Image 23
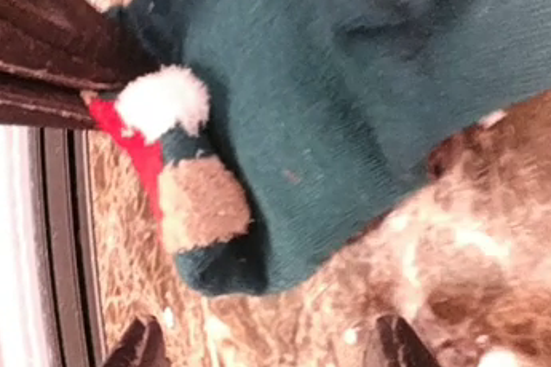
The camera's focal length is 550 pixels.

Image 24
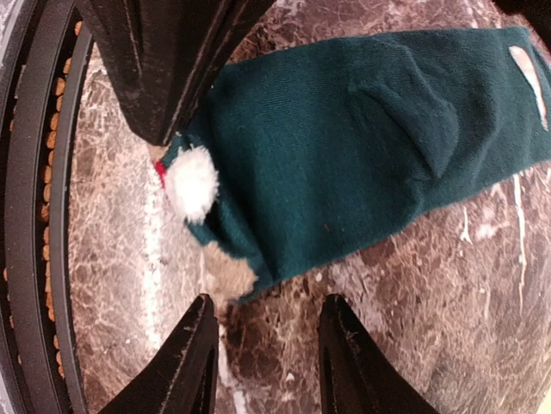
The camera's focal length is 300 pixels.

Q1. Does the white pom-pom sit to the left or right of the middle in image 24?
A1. Left.

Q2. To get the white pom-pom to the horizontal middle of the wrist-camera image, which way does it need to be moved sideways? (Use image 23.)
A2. Right.

